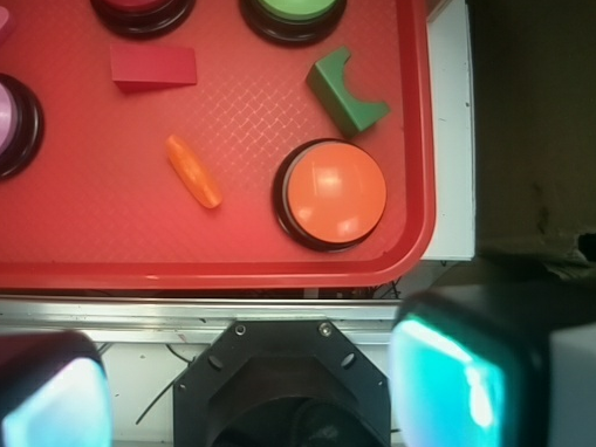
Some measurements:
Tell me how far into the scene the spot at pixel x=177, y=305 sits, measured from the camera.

I'd say 0.269 m.

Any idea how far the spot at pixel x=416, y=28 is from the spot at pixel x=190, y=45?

Around 0.178 m.

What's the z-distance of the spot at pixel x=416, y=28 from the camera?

0.306 m, roughly.

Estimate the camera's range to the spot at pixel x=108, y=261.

Looks like 0.276 m.

